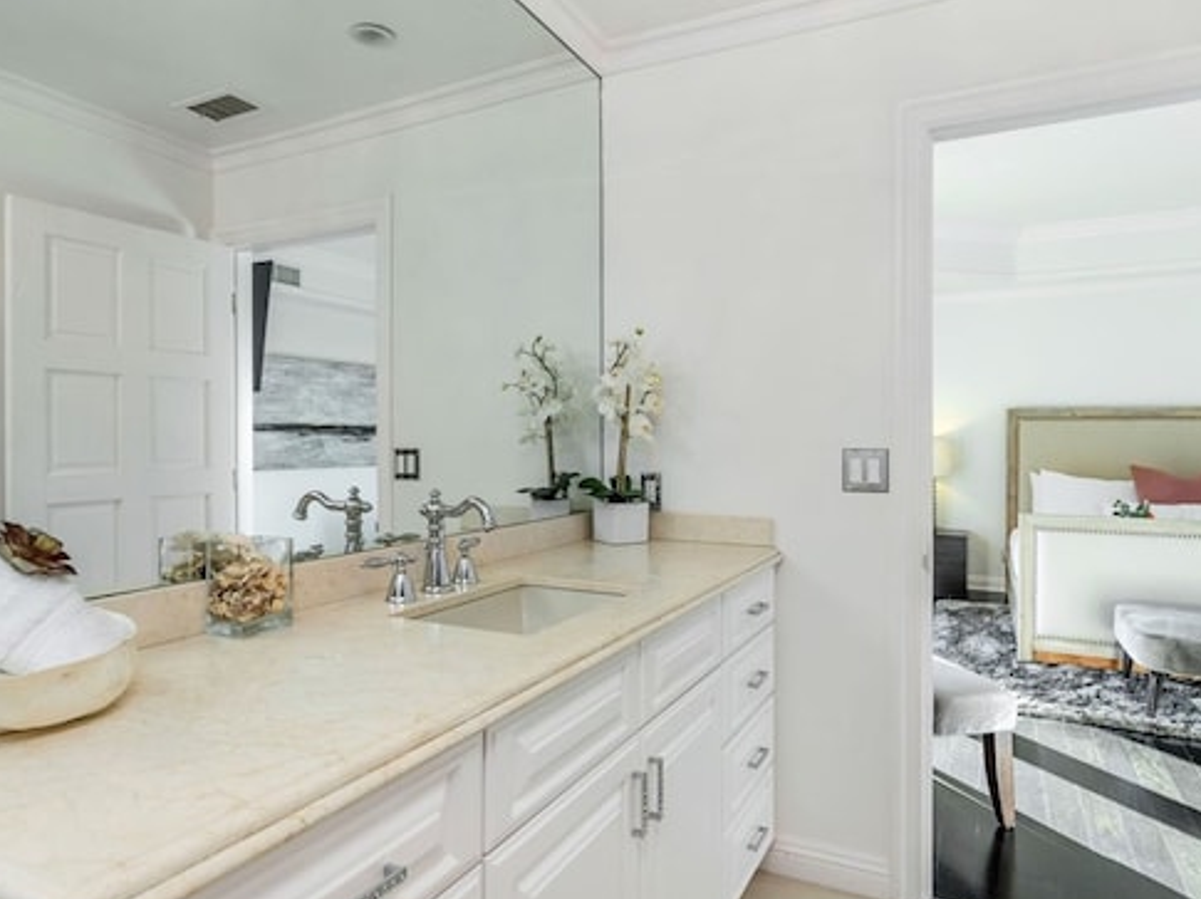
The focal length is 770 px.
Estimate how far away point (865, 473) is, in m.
2.074
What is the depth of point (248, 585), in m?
1.281
